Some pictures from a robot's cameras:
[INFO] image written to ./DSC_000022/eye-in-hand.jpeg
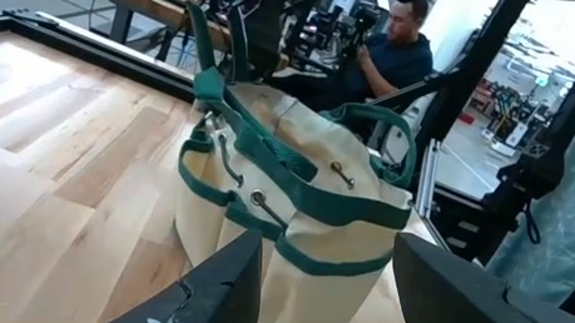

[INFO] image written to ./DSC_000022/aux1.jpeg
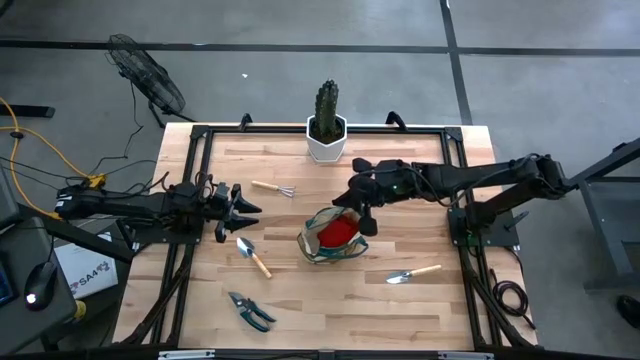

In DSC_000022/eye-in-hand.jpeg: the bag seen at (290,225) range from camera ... 24cm.
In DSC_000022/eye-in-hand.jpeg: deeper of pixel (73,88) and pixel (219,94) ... Pixel (73,88).
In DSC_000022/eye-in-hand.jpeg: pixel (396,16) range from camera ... 201cm.
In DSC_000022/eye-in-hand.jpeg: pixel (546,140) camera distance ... 76cm.
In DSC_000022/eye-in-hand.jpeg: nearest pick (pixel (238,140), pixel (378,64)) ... Pixel (238,140).
